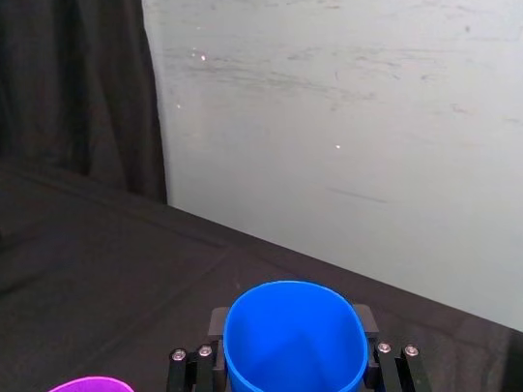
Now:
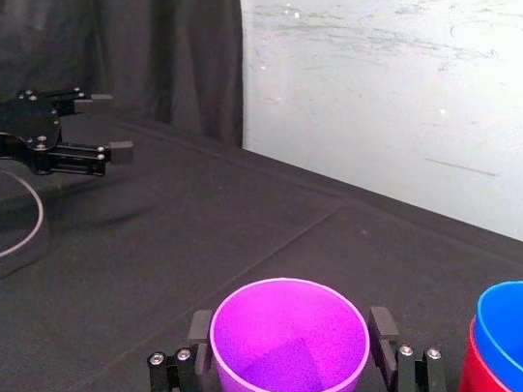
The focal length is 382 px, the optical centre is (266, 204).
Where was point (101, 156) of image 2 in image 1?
out of view
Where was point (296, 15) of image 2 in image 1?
[202, 57]
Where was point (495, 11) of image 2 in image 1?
[369, 59]
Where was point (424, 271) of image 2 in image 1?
hidden
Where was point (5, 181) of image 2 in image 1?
out of view
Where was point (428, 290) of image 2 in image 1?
hidden
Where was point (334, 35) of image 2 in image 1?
[237, 77]
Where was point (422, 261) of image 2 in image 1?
hidden
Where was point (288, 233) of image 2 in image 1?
[167, 293]
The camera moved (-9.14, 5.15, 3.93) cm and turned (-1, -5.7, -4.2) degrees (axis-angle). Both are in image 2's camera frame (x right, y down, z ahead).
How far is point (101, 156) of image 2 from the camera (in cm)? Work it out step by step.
Match in image 1: out of view, so can't triangulate
Estimated depth ≈ 30.1 cm
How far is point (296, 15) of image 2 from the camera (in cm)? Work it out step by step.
Match in image 1: (202, 57)
Lens distortion: small
Corrected for the turn = (202, 57) rotated by (1, 5.7, 4.2) degrees = (251, 48)
Shift in x = 251 − 296 = -45 px
Pixels from centre = 251 − 266 = -15 px
Depth = (focal length × move right − pixels from centre × move ahead) / shift = (382 × (-9.14) − (-15) × 3.93) / (-45) = (-3491.48 − (-58.95)) / (-45) = -3432.53 / (-45) = 76.3 cm
